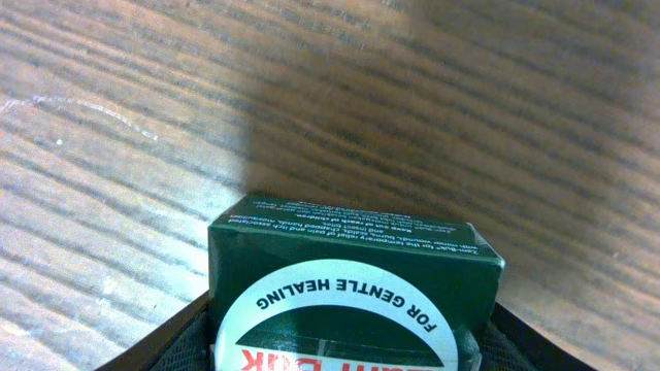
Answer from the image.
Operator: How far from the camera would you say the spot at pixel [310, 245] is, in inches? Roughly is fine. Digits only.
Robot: 3
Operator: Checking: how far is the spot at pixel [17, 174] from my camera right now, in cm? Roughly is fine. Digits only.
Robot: 10
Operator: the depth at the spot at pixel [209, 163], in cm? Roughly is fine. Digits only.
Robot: 9
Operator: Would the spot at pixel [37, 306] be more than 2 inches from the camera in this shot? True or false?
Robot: True.
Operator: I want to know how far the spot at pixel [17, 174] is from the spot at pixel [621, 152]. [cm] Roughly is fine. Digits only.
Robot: 17
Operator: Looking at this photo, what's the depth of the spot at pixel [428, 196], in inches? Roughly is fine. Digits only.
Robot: 4
